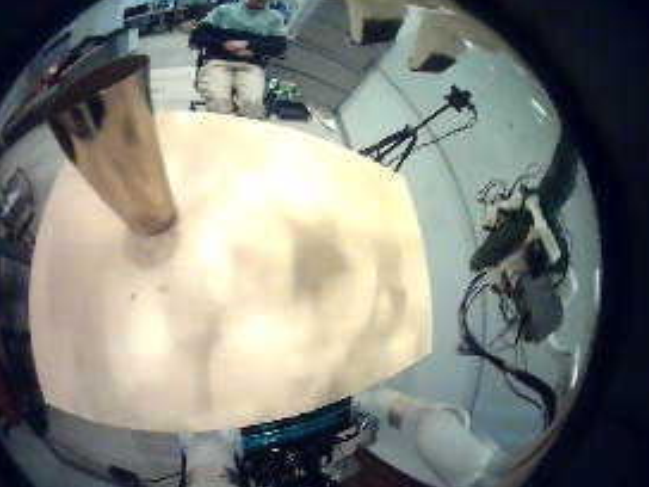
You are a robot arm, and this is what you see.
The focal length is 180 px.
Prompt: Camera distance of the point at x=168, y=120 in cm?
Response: 29.9 centimetres.

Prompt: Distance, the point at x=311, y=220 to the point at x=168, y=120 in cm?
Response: 47.1 centimetres.

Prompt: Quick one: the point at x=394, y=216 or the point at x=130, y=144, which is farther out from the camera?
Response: The point at x=394, y=216.

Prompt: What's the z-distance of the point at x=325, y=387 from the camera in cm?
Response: 33.8 centimetres.

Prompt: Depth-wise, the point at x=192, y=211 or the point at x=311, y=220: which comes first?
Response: The point at x=192, y=211.

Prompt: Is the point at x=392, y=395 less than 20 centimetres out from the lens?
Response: No.

